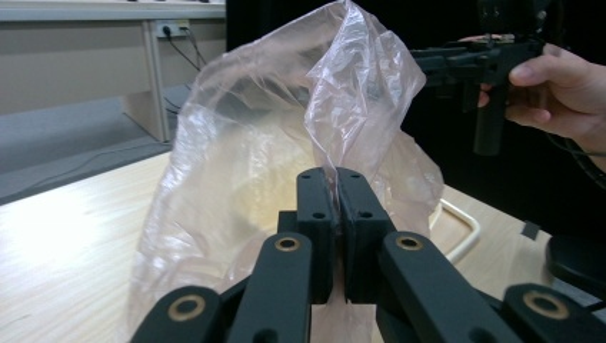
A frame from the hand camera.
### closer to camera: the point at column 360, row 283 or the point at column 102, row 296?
The point at column 360, row 283

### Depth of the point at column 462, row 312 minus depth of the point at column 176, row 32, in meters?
-1.557 m

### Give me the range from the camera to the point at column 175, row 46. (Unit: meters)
1.643 m

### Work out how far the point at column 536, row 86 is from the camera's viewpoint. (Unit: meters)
0.291 m

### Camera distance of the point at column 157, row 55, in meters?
1.608 m

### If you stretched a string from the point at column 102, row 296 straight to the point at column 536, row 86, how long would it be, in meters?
0.488 m

